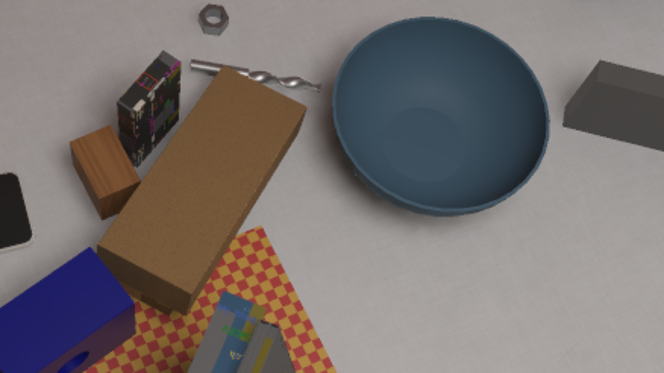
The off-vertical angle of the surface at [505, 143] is 44°.
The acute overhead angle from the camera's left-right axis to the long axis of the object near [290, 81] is 7°.
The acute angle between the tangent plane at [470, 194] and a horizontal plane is 42°.
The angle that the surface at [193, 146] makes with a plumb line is 80°.
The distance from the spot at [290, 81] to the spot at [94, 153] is 207 mm.
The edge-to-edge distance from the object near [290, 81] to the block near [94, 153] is 106 mm.
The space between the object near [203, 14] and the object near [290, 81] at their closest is 34 mm.
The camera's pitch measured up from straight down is 26°.
